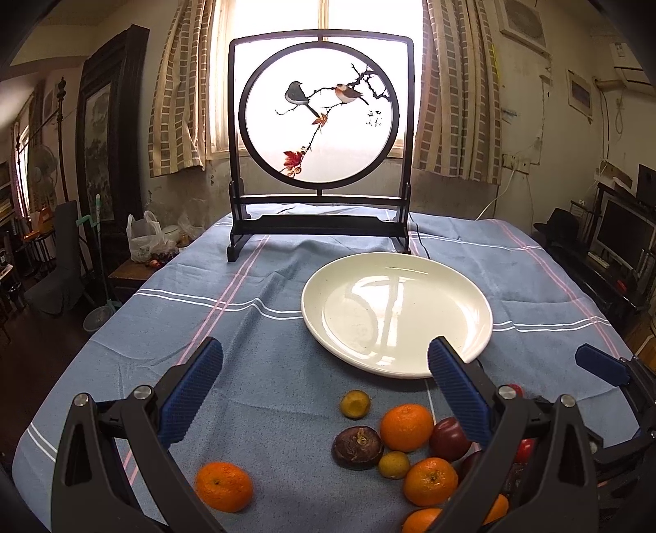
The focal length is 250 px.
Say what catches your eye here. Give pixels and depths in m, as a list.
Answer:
- plastic bag [143,240]: 0.960 m
- empty white plate [396,313]: 0.330 m

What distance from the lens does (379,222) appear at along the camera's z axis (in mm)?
503

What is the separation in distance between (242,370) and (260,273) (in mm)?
205

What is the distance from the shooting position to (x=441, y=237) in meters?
0.574

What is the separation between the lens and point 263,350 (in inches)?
10.76

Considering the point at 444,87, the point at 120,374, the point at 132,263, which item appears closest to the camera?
the point at 120,374

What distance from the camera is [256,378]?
239 mm

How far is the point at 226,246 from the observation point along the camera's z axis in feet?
1.666

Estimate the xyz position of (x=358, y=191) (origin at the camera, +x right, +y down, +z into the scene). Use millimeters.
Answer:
(160, -371, 1151)

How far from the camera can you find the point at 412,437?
0.521 ft

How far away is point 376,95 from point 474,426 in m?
0.500

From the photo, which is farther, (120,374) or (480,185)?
(480,185)

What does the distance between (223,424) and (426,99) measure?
115.4 cm

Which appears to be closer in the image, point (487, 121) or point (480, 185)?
point (487, 121)

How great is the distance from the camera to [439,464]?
0.434 ft

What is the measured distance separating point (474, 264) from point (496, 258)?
0.081 m

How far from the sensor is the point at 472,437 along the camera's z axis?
0.198 ft

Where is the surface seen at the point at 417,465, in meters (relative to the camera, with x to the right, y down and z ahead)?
(0.072, 0.150, 0.139)
